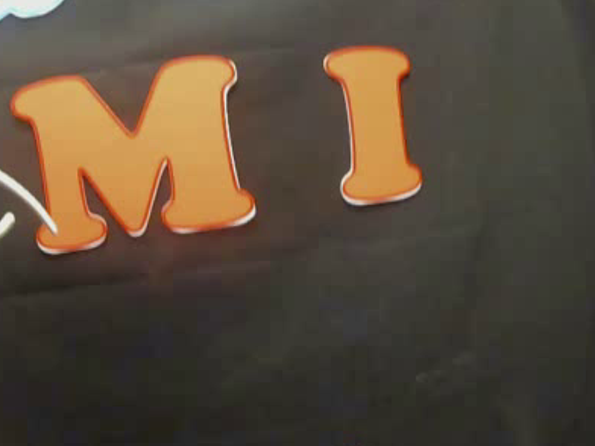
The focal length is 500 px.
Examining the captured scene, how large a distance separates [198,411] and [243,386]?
0.334 ft

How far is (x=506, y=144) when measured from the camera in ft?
2.95

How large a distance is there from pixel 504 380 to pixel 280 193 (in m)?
0.68

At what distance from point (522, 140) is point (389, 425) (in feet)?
2.31

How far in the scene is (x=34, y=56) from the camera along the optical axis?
25.83 inches

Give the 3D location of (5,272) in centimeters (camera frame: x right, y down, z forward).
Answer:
(-46.0, 8.4, 67.0)

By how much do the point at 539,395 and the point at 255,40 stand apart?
104.3 cm

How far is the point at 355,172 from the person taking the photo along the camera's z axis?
827mm

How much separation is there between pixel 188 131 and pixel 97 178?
164 millimetres

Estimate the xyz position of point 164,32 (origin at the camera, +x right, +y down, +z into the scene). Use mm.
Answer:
(-200, -357, 719)

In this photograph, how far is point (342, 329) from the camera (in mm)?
851

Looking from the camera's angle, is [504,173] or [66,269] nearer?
[66,269]

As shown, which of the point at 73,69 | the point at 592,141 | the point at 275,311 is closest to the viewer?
the point at 73,69

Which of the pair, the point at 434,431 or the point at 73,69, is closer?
the point at 73,69

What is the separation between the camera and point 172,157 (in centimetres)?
73.0

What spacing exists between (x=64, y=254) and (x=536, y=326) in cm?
94.8

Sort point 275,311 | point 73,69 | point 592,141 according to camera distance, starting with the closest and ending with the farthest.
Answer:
point 73,69
point 275,311
point 592,141

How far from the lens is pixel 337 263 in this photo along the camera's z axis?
83.5 centimetres

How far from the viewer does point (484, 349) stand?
0.93 metres

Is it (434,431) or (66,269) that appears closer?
(66,269)

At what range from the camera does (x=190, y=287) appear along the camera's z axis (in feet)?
2.51

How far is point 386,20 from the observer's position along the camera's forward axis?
2.701ft

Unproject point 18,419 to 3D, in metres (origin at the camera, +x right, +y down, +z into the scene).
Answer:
(-0.500, 0.410, 0.720)
